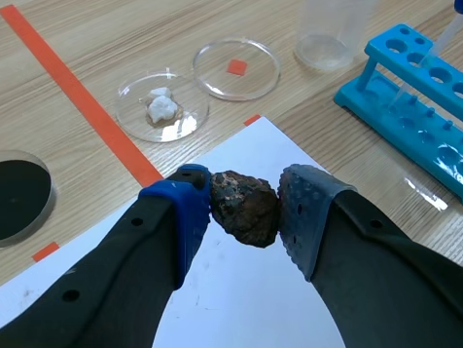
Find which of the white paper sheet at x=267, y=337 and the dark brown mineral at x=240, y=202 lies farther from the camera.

Looks like the white paper sheet.

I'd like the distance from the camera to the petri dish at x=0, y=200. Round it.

It's roughly 32cm from the lens.

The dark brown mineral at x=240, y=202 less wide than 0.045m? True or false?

true

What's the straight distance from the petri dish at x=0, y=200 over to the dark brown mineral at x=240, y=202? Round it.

About 26cm, straight-line.

